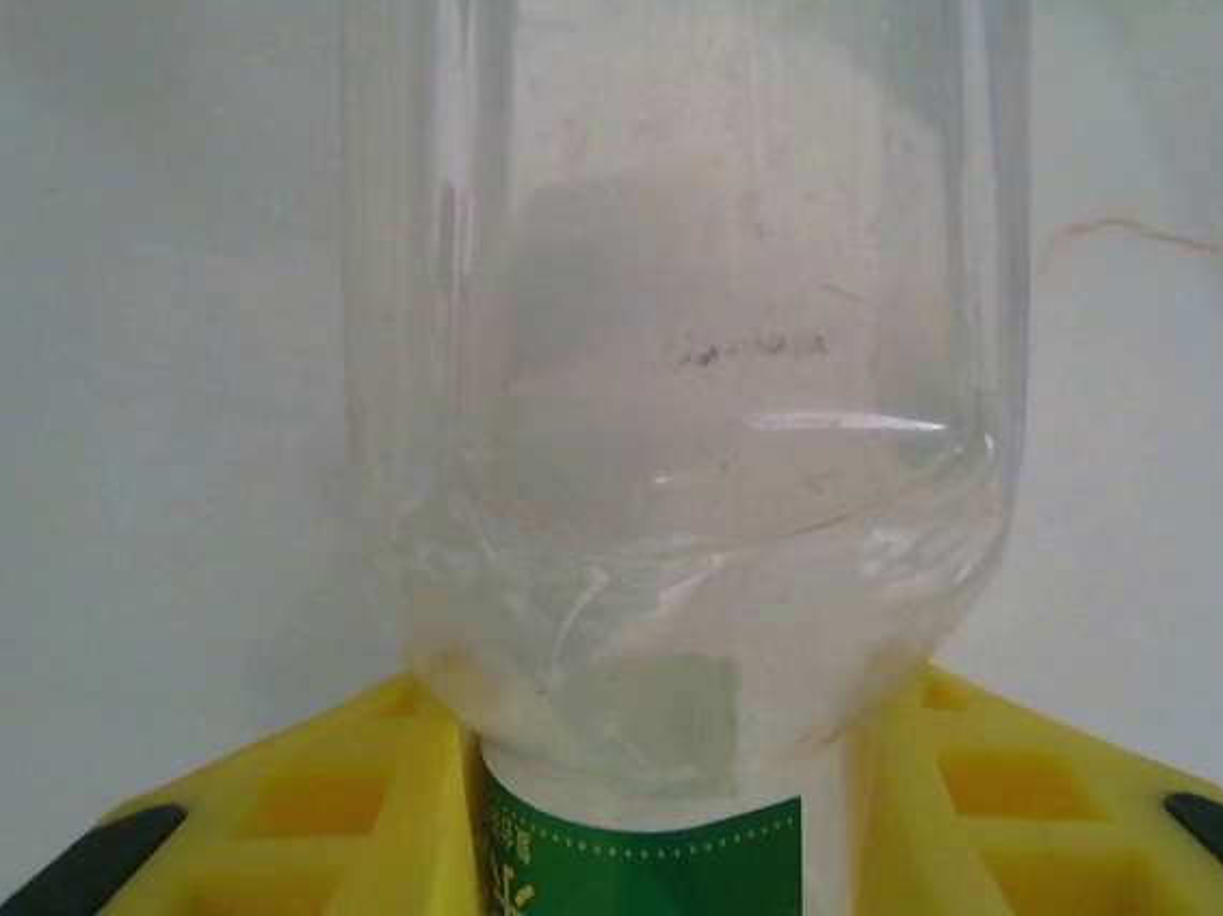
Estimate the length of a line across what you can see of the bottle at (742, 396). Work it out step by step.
Physical size ≈ 12.6 cm
Edge pixels: (349, 396), (1022, 396)
Size in pixels = 1022 − 349 = 673 px
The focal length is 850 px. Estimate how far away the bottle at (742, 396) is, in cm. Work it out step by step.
Distance = focal length × physical size / size in pixels = 850 × 12.6 / 673 = 15.9 cm
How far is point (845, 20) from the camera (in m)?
0.165
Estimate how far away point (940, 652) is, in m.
0.159
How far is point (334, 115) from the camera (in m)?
0.139
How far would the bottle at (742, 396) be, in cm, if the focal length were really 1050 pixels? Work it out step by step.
Distance = focal length × physical size / size in pixels = 1050 × 12.6 / 673 = 19.7 cm
